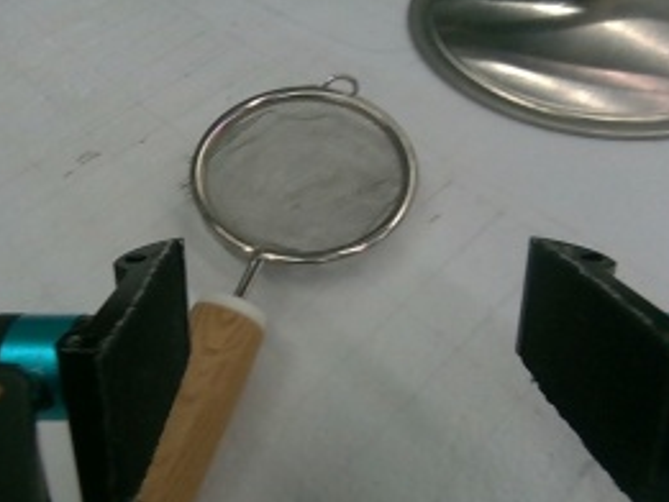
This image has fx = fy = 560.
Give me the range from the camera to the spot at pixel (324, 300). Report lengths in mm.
About 163 mm.

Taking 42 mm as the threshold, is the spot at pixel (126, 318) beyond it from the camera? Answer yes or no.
Yes.

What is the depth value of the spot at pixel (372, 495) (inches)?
About 5 in.

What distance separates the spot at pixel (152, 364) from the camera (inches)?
About 3 in.

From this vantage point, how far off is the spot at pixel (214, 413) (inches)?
About 5 in.

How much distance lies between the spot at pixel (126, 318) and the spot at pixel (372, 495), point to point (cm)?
About 9 cm.

